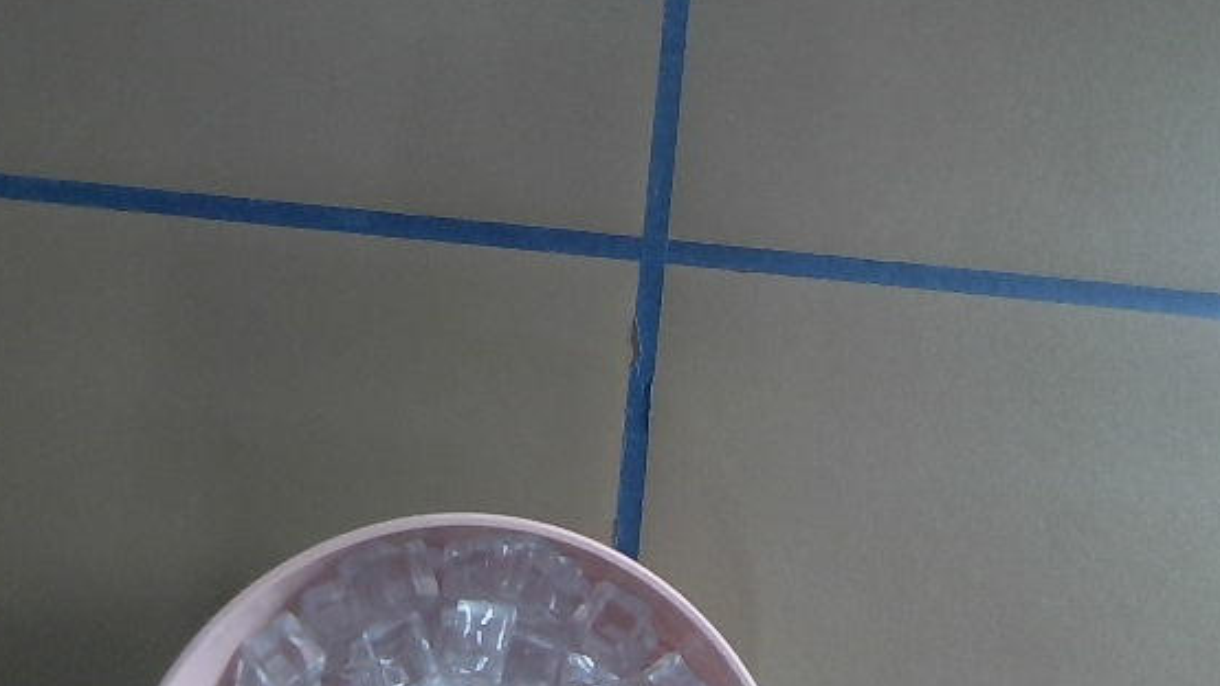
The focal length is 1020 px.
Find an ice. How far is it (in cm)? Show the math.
Position in the image: (475, 625)
Endpoints: (467, 677), (481, 602)
Span in the image = sqrt((481 - 467)**2 + (677 - 602)**2) = 76 px
True span ~ 2.3 cm
Distance from the camera = focal length * true span / span in the image = 1020 * 2.3 / 76 = 30.9 cm
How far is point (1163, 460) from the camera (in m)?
0.405
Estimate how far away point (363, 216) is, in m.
0.411
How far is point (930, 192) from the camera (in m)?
0.416
